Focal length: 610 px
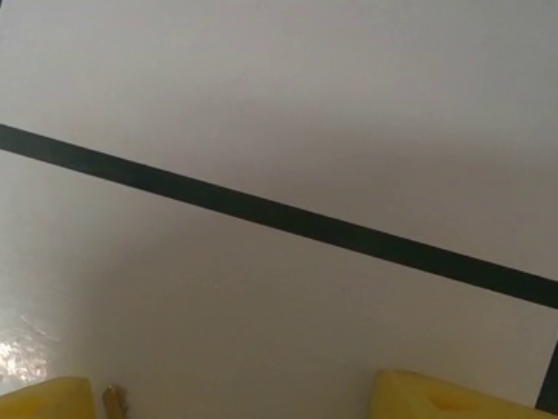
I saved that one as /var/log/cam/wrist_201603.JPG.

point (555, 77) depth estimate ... 90 millimeters.
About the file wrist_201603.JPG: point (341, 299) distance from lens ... 95 millimeters.
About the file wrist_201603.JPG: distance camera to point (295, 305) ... 95 millimeters.
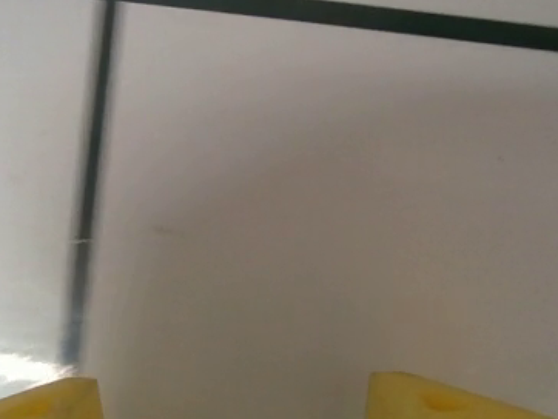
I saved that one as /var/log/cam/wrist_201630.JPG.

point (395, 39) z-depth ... 101 millimeters.
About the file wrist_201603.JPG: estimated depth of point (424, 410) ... 79 millimeters.
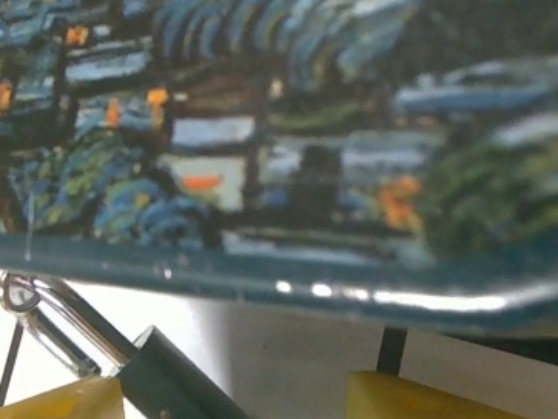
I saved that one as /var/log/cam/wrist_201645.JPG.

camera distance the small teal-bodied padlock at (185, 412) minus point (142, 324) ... -42 millimeters.
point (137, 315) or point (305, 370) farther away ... Point (137, 315).
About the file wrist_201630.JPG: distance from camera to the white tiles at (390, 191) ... 104 millimeters.
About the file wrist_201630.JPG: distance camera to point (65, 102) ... 102 millimeters.
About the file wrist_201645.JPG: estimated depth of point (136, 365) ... 93 millimeters.
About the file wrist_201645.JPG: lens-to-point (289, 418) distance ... 114 millimeters.
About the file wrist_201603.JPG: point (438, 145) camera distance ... 92 millimeters.
